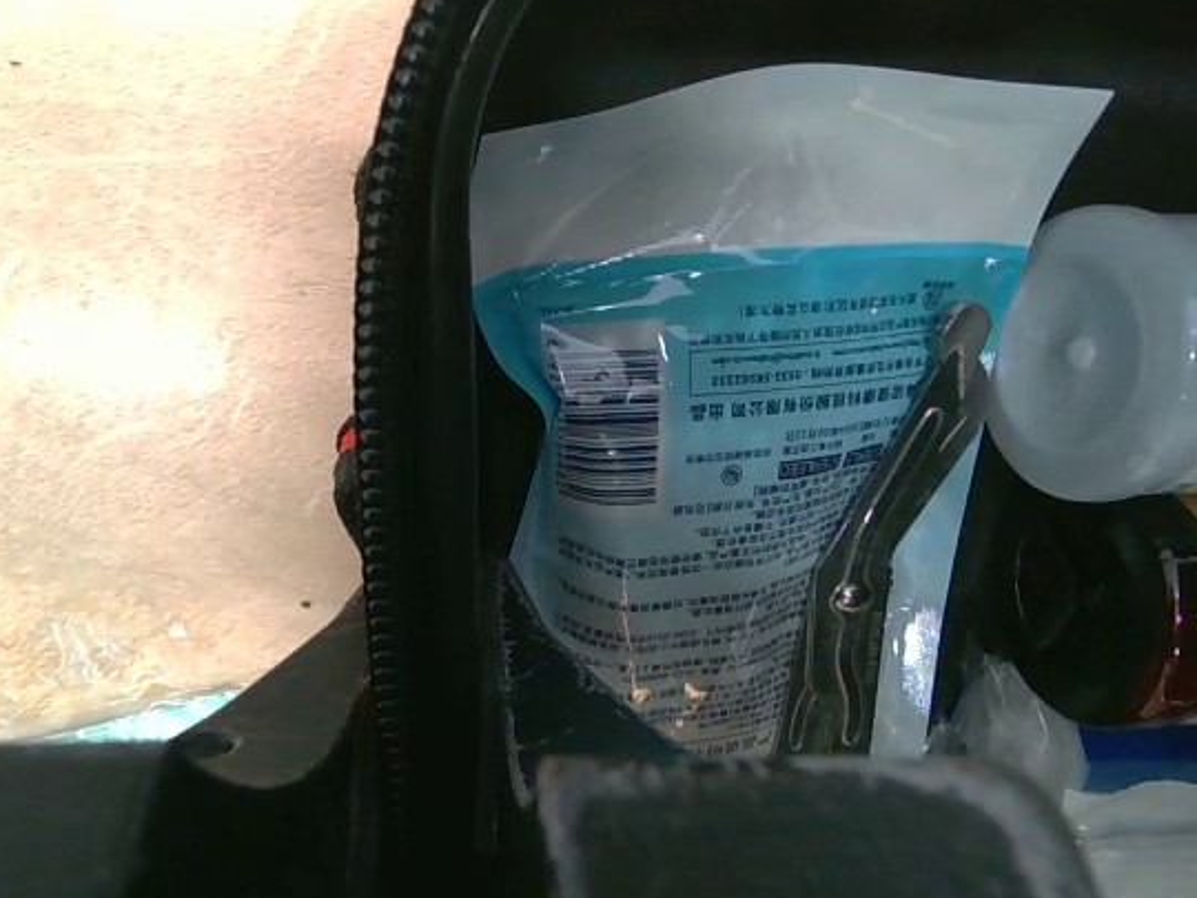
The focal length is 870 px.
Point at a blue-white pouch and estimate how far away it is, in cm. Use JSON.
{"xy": [732, 464], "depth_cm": 14.3}
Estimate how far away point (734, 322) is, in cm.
13.6
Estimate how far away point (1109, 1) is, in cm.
14.5
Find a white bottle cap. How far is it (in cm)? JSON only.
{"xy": [1105, 384], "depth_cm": 14.3}
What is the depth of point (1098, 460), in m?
0.15
